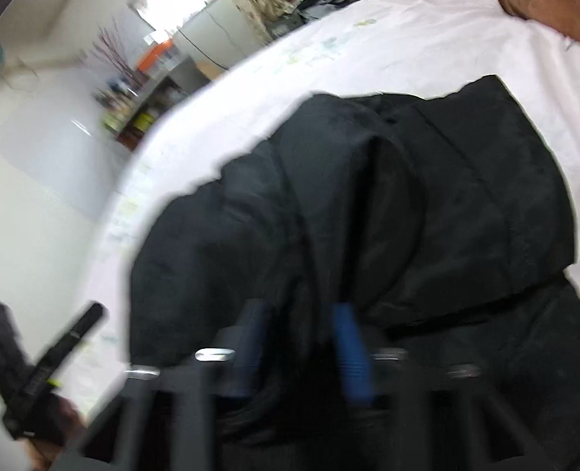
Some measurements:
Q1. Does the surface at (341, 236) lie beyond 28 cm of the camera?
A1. No.

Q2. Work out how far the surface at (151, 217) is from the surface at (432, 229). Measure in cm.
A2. The surface at (151, 217) and the surface at (432, 229) sit about 51.5 cm from each other.

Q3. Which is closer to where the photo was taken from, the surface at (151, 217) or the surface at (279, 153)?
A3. Of the surface at (151, 217) and the surface at (279, 153), nearest the camera position is the surface at (279, 153).

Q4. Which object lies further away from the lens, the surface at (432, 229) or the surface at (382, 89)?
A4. Comparing the surface at (432, 229) with the surface at (382, 89), the object at greater depth is the surface at (382, 89).

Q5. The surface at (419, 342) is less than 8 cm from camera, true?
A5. No.

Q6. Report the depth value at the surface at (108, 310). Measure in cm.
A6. In camera coordinates, the surface at (108, 310) has a depth of 40.5 cm.

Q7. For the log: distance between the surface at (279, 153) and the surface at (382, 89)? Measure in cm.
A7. From the surface at (279, 153) to the surface at (382, 89) it is 20.3 cm.

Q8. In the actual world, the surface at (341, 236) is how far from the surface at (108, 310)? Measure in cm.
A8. The distance of the surface at (341, 236) from the surface at (108, 310) is about 51.8 cm.

